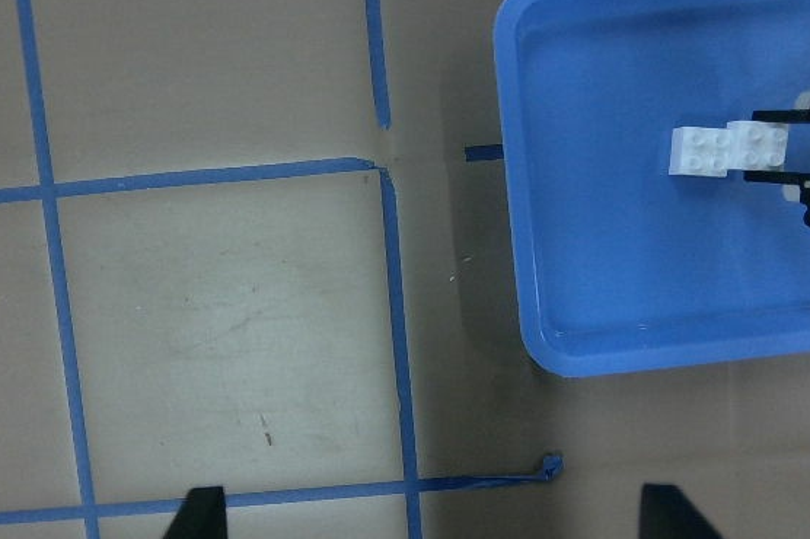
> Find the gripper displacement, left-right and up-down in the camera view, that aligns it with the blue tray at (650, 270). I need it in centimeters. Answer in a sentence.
For a straight-on approach to the blue tray, shift the end effector 17.5 centimeters right and 0.7 centimeters up.
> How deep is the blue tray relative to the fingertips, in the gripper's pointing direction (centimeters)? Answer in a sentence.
Depth-wise, along the approach, the blue tray lies in front of the fingers by 32.7 centimeters.
